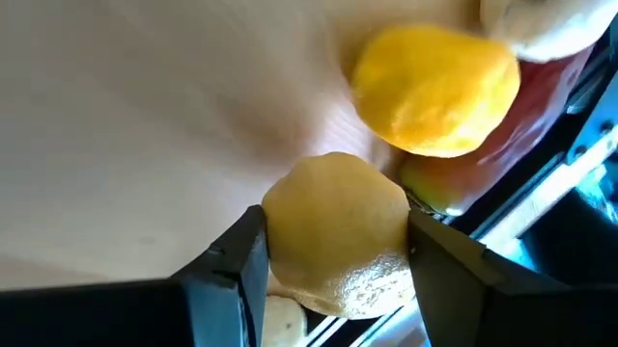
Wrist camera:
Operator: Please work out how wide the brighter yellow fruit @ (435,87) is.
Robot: roughly 2.4 inches
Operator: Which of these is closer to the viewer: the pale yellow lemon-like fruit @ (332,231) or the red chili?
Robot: the pale yellow lemon-like fruit
